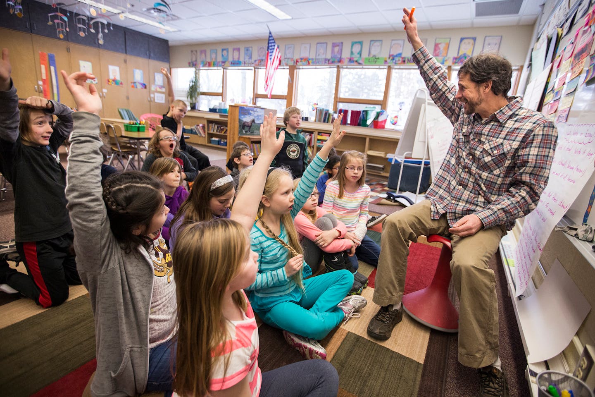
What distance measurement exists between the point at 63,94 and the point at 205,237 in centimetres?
870

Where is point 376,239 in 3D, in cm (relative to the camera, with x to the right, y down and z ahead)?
(77, 40, 288)

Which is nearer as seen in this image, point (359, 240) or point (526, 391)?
point (526, 391)

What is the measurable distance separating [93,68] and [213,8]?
4097 mm

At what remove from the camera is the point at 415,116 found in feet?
12.3

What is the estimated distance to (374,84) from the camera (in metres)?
6.23

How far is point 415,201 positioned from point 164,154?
10.1 ft

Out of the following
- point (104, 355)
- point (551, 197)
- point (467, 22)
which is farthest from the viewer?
point (467, 22)

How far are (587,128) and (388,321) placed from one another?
1.28 meters

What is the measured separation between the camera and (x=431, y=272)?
2.20 meters

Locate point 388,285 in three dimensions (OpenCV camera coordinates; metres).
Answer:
(0.47, 0.45, 1.54)

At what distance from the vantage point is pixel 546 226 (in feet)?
4.50

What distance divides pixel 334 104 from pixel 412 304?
574 centimetres

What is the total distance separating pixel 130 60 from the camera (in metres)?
8.00

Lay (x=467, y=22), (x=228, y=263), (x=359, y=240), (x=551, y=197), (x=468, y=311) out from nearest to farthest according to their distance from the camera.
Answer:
(x=228, y=263)
(x=468, y=311)
(x=551, y=197)
(x=359, y=240)
(x=467, y=22)

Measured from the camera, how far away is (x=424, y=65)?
1.69m

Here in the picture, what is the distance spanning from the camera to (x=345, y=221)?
7.21ft

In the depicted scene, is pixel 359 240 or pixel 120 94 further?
pixel 120 94

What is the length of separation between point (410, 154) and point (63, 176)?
12.8 ft

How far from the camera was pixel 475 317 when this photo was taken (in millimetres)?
1230

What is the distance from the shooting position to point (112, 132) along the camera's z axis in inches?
185

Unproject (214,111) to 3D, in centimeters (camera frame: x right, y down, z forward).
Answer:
(-239, -251, 847)

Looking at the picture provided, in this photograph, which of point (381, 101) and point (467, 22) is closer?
point (467, 22)
